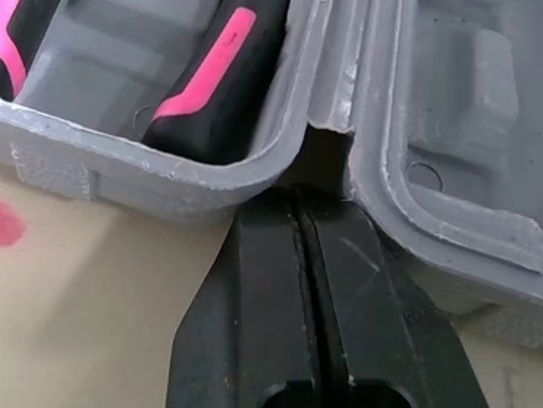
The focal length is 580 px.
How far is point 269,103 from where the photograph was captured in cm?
9.3

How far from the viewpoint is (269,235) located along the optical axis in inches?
3.09

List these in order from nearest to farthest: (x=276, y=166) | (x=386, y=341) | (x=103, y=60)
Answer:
(x=386, y=341)
(x=276, y=166)
(x=103, y=60)

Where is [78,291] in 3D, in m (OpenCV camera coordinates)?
(-0.030, 0.013, 0.089)

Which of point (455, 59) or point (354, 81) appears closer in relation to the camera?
point (354, 81)

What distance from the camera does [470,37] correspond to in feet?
0.404

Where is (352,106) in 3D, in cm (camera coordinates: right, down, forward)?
(1.3, -1.5, 9.1)

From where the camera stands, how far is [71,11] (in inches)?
4.12

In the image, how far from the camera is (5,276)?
8.7cm

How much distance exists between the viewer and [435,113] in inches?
4.55

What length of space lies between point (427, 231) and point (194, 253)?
0.037 m

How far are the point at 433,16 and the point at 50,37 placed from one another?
0.085 meters

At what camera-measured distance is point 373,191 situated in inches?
3.25

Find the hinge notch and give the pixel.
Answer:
(308, 163)

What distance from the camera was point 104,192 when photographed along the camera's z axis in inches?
3.56

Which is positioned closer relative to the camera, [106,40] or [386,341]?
[386,341]

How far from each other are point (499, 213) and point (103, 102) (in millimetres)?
68

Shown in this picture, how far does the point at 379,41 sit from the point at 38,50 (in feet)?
0.201
